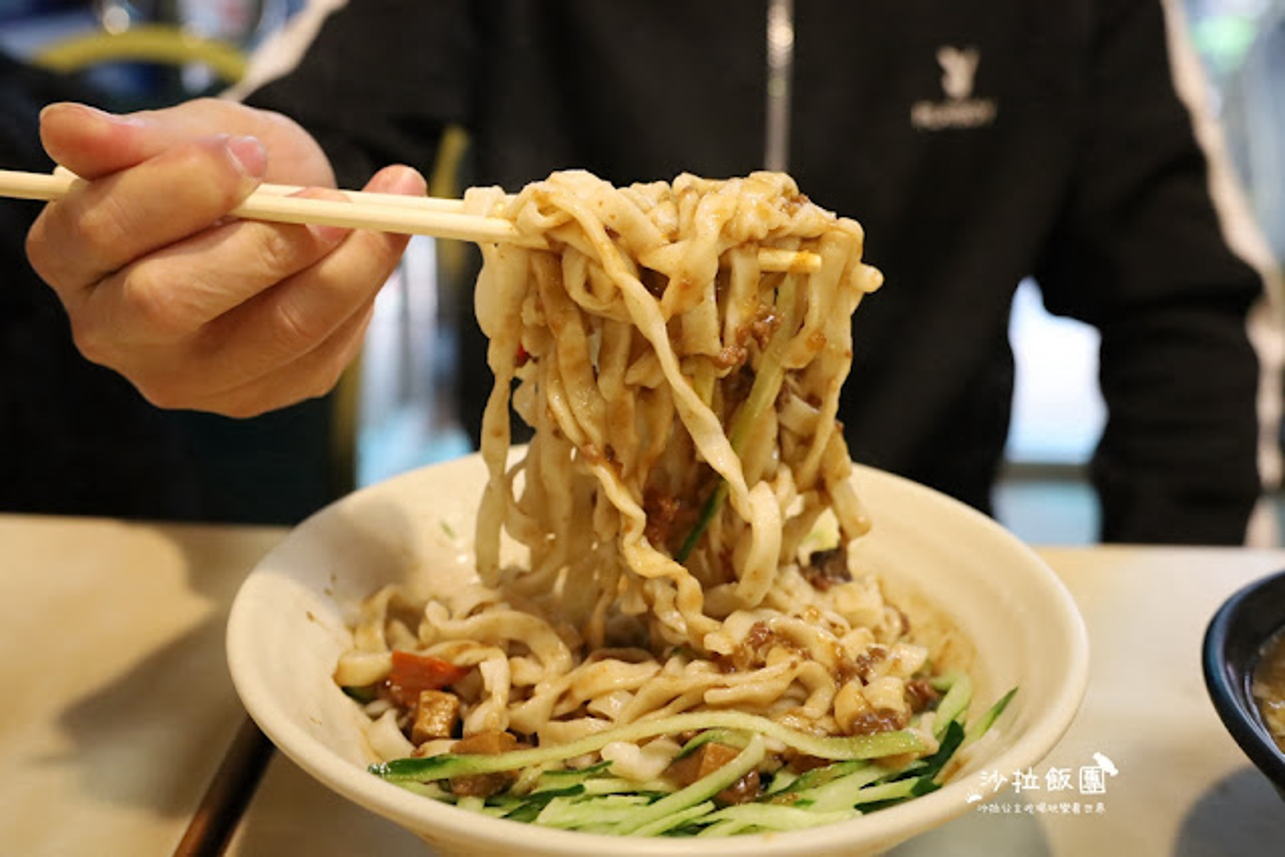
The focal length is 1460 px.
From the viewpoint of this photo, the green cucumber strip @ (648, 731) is 30.9cm away.
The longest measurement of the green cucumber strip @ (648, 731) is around 11.3cm.
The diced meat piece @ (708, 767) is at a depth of 30.1cm.
